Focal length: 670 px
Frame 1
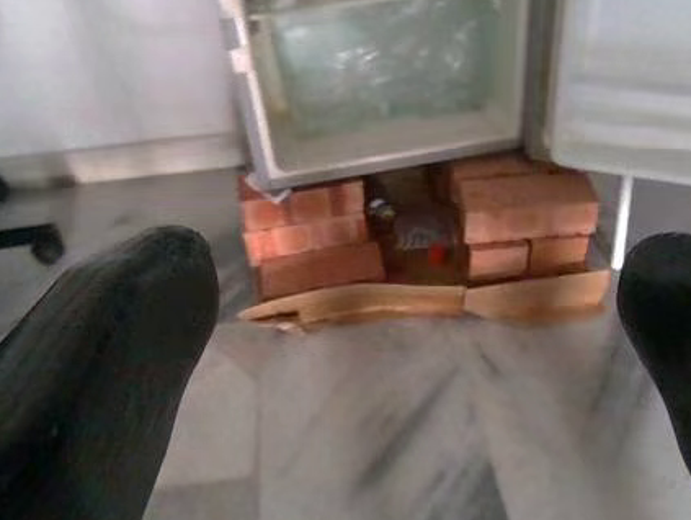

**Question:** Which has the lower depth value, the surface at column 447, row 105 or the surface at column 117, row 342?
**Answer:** the surface at column 117, row 342

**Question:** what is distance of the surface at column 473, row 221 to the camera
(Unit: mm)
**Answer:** 1006 millimeters

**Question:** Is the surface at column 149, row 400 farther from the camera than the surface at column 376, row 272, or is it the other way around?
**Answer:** the surface at column 376, row 272

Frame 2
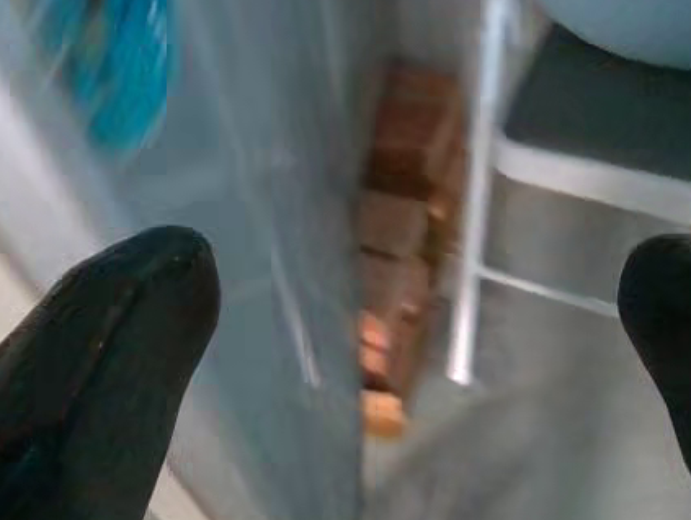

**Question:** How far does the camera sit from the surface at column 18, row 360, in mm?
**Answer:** 68 millimeters

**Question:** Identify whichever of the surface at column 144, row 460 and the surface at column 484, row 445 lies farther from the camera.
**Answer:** the surface at column 484, row 445

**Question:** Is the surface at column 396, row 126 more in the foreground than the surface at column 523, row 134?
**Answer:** nope

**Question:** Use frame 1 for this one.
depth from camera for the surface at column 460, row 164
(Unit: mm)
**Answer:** 1086 millimeters

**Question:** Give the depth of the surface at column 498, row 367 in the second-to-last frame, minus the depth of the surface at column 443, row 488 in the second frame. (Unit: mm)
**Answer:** 194 millimeters

